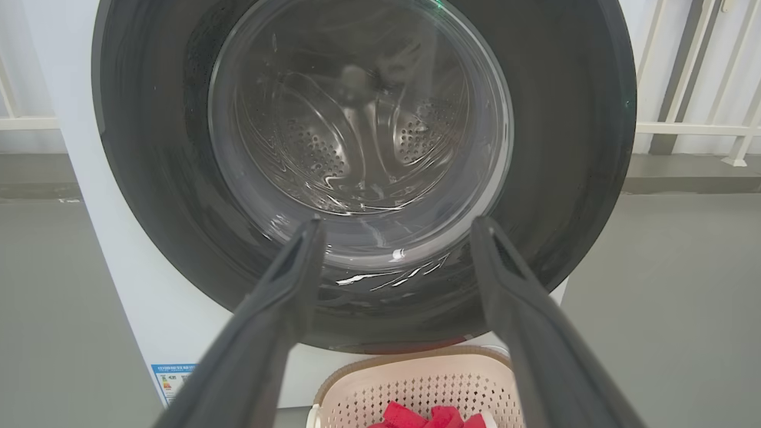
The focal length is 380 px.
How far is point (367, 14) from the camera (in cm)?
34.8
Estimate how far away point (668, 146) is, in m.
1.521
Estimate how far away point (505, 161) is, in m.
0.385
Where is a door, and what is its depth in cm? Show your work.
Pixel: (159, 92)
Edges: (97, 126), (635, 126)
Size in pixels = 635 - 97 = 538 px
Physical size ≈ 46.3 cm
Depth = focal length × physical size / size in pixels = 380 × 46.3 / 538 = 32.7 cm
